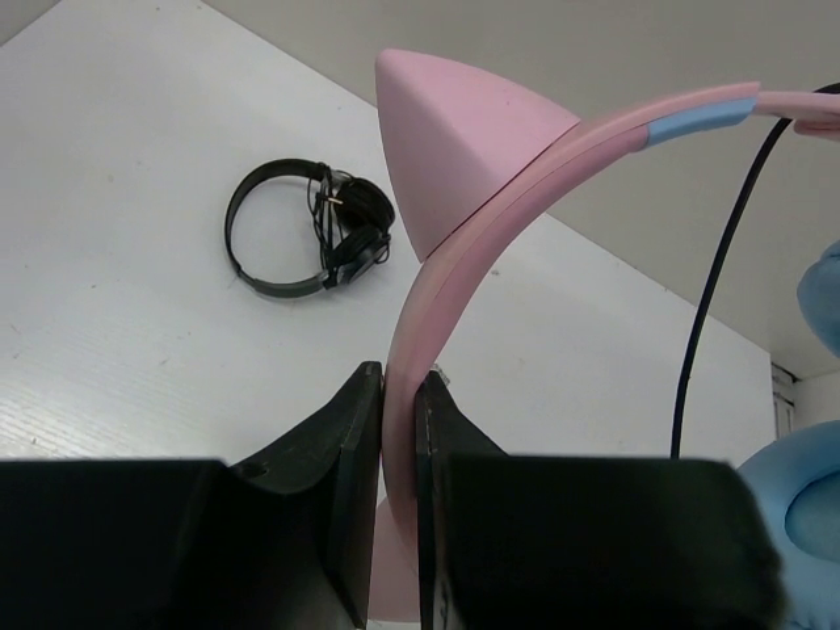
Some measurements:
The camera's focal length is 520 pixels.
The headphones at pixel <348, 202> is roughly 7 in across.
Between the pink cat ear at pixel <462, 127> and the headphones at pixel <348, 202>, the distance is 17 in.
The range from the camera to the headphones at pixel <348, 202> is 21 in.
